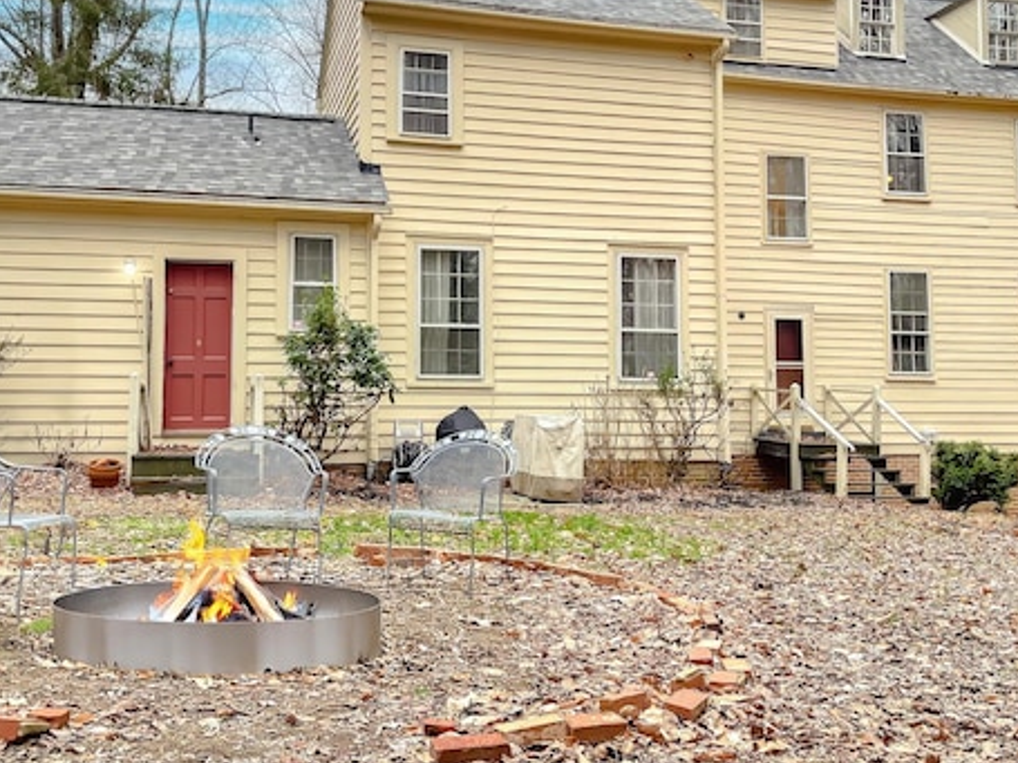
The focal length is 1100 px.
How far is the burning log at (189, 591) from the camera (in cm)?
477.7
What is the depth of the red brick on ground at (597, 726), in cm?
362.9
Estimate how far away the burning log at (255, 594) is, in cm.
469.5
